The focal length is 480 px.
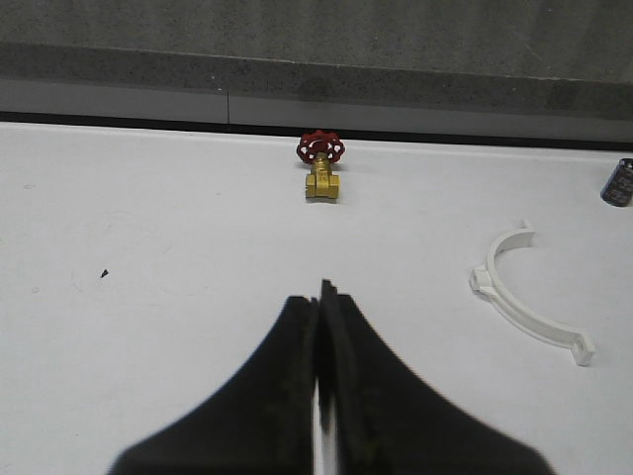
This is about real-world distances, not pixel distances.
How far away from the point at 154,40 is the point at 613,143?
56.9 centimetres

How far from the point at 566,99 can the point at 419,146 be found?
17.1 cm

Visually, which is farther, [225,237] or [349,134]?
[349,134]

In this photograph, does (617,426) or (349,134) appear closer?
(617,426)

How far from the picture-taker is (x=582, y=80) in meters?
0.545

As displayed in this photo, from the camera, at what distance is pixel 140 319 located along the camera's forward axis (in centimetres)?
37.7

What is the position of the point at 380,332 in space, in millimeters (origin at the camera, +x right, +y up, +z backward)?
(50, -93, -387)

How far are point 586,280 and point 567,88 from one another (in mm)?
230

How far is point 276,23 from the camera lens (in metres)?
0.557

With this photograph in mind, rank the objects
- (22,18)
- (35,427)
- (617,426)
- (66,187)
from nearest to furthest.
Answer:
(35,427)
(617,426)
(66,187)
(22,18)

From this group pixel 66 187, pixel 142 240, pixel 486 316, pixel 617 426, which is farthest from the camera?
pixel 66 187

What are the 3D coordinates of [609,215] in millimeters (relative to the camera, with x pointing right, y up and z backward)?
(313, 0, -523)

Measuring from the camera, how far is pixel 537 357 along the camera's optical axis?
38.0 centimetres

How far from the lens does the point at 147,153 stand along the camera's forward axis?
1.774 feet

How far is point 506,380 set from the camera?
363mm

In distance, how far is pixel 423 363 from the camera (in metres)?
0.368

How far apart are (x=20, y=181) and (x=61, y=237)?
4.00 inches

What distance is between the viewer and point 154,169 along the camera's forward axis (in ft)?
1.708

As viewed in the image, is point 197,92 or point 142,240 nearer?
point 142,240

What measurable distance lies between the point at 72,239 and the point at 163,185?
0.104 meters

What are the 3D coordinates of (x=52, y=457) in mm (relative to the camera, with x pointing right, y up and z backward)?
(-161, -147, -297)

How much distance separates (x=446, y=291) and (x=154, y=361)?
0.244 m

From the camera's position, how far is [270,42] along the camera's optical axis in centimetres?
55.0
